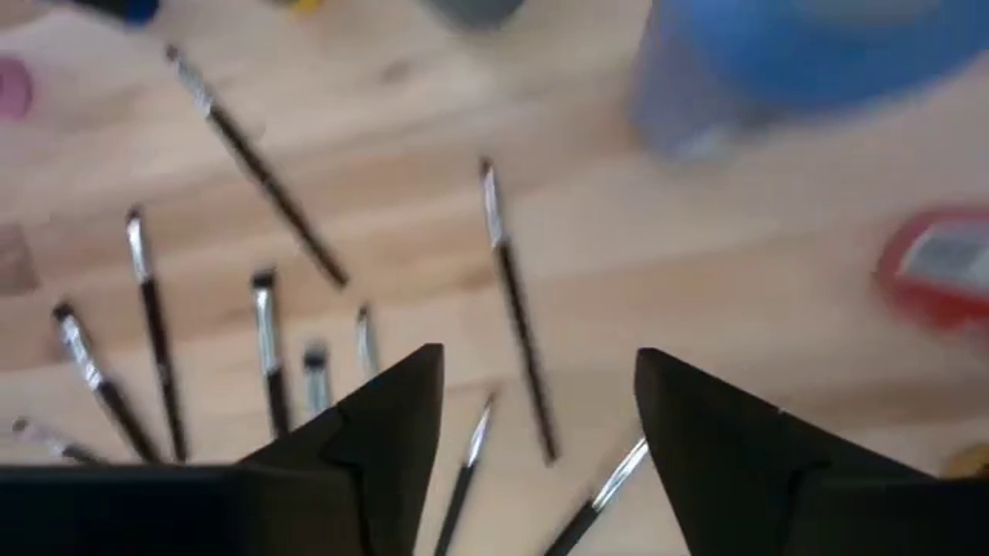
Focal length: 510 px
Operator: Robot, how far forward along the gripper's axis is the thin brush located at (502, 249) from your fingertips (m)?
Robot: 0.120 m.
